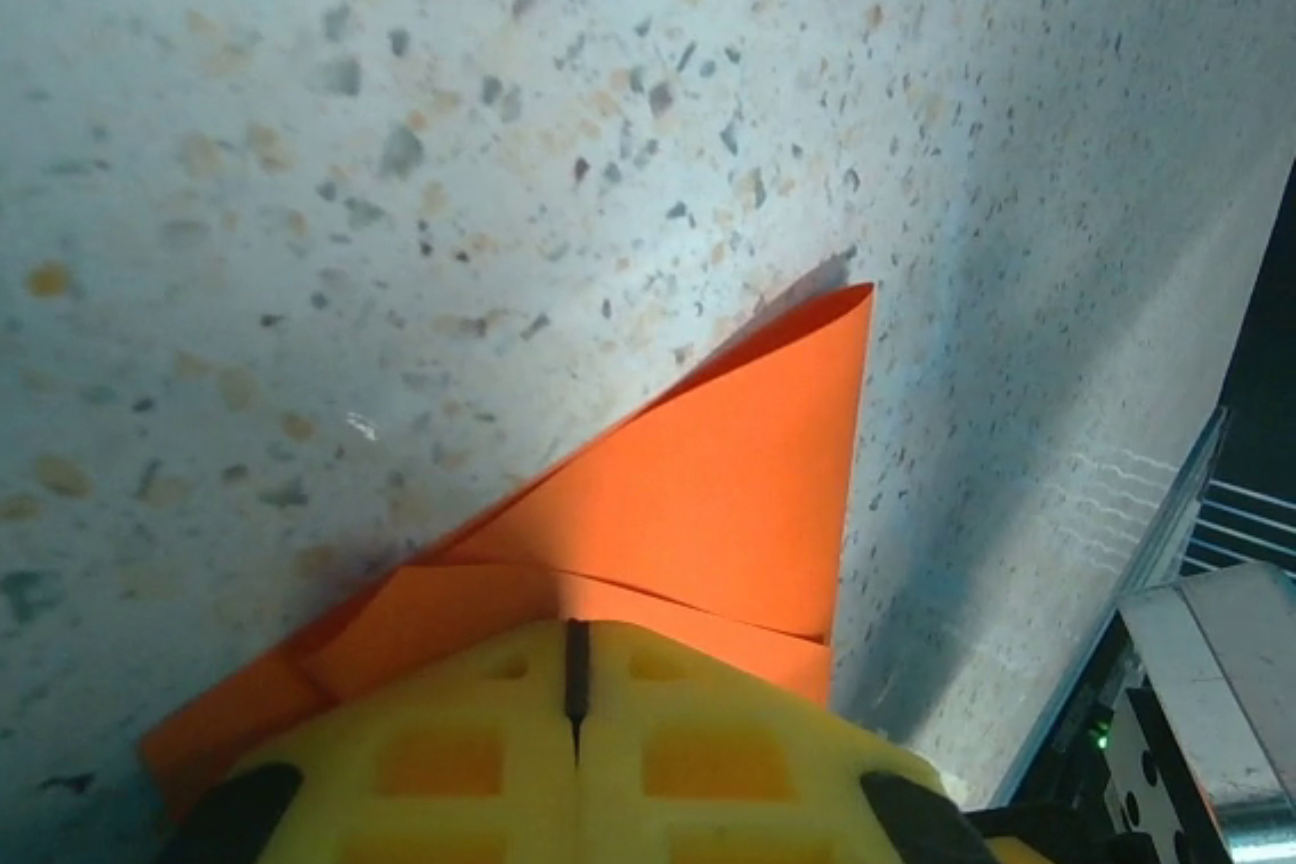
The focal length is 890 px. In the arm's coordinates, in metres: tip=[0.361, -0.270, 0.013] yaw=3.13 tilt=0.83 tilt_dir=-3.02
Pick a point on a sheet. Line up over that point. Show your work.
Sheet: at (715, 507)
Going straight down, the gripper lands at: (555, 656)
Error right in the picture ≈ 0.026 m
Error up in the picture ≈ 0.008 m
Picture right, in the arm's axes = (cos(yaw), sin(yaw)) = (cos(3.13), sin(3.13)) = (-1.000, 0.012)
Picture up, in the arm's axes = (-sin(yaw), cos(yaw)) = (-0.012, -1.000)
Move = error right × picture right + error up × picture up = 0.026 × (-1.000, 0.012) + 0.008 × (-0.012, -1.000) = (-0.026, -0.008) m
Target = tip + move = (0.361, -0.270) + (-0.026, -0.008) = (0.335, -0.278) m
Length of the move = √((-0.026)² + (-0.008)²) = 0.027 m
Lined up before the move (within 0.02 m)? 0.027 ≥ 0.02, so no
